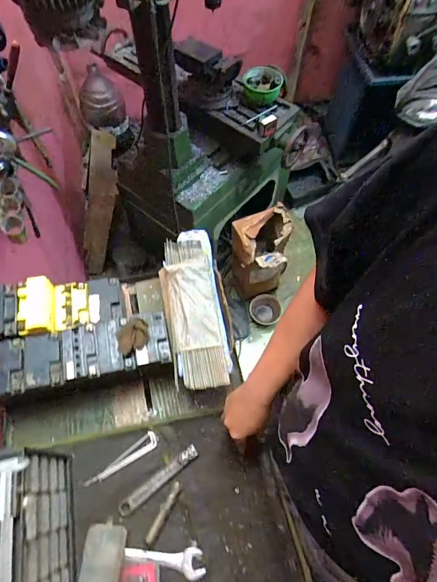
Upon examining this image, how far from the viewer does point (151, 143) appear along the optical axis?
1185 millimetres

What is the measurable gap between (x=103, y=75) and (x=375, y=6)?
115.7 cm

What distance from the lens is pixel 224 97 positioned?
121.5cm

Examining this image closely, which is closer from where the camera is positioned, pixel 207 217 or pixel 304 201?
pixel 207 217

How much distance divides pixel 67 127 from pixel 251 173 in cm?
98.1

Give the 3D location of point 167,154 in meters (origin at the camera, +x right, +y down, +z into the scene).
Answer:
(-0.171, -0.457, 1.213)

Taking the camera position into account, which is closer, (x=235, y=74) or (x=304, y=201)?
(x=235, y=74)

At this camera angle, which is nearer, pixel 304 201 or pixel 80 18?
pixel 80 18

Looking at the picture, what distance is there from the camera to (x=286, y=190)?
1.823m

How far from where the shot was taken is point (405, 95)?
1327 millimetres

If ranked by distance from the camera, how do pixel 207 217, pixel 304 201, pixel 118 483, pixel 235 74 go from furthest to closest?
pixel 304 201 → pixel 207 217 → pixel 235 74 → pixel 118 483

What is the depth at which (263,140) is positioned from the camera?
3.975ft

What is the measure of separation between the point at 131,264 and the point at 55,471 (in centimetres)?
118.5

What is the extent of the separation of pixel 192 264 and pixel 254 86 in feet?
2.481

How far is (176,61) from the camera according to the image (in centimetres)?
122.2

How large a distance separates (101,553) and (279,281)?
1.230 meters

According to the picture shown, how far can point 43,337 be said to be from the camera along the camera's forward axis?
729mm

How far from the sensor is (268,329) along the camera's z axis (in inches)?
64.39

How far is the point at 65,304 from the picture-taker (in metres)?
0.784

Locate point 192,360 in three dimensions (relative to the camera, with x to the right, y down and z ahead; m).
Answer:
(-0.053, 0.140, 0.726)

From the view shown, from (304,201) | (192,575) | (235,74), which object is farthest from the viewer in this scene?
(304,201)

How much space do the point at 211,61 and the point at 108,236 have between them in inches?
31.23

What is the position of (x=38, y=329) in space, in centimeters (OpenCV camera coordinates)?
(-35.3, 7.6, 71.0)
